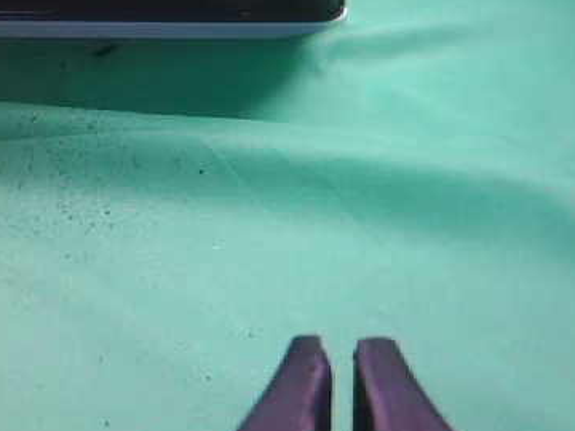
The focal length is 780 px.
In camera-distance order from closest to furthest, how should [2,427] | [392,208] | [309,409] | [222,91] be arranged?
[309,409] → [2,427] → [392,208] → [222,91]

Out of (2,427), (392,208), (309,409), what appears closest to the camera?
(309,409)

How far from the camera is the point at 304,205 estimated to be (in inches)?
14.28

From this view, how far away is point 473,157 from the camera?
1.254 feet

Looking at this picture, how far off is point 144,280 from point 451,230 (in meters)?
0.13

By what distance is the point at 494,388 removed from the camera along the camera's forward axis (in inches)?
11.32

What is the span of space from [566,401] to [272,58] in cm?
26.5

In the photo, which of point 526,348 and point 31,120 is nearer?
point 526,348

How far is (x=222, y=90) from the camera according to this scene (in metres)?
0.44

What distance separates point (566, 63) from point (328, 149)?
168 mm

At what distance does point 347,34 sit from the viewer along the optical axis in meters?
0.48

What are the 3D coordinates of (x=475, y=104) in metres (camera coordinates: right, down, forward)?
(0.103, -0.061, 0.423)

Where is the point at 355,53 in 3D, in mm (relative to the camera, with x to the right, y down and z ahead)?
(41, -97, 462)

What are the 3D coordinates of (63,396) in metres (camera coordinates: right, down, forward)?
(-0.080, 0.065, 0.297)

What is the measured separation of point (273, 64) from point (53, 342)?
213mm

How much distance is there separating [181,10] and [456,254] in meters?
0.24

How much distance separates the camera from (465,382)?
0.954 feet

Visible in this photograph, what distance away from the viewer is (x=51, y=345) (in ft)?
1.03

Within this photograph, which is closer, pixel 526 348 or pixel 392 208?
pixel 526 348

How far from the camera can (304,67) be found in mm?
452

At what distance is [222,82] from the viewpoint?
0.45 meters

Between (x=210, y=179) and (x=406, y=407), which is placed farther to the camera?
(x=210, y=179)

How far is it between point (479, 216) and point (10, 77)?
0.914 feet
